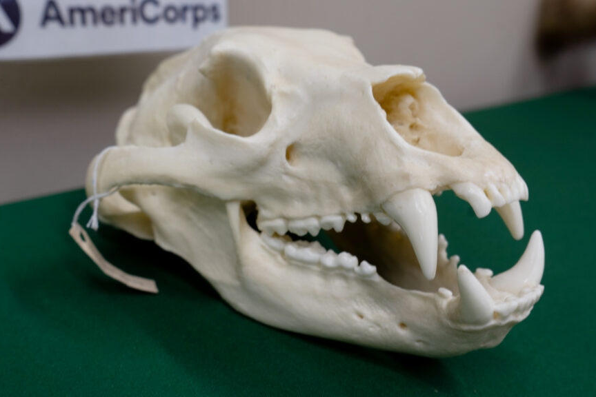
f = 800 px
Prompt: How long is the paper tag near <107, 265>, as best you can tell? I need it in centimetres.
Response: 6.7

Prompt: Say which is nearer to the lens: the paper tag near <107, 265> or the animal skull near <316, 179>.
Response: animal skull

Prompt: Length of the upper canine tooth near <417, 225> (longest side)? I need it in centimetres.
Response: 4.3

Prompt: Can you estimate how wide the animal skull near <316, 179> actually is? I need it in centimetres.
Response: 15.5

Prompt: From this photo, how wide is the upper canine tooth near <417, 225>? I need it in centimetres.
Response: 1.6

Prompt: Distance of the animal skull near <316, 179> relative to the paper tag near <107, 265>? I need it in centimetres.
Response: 15.4

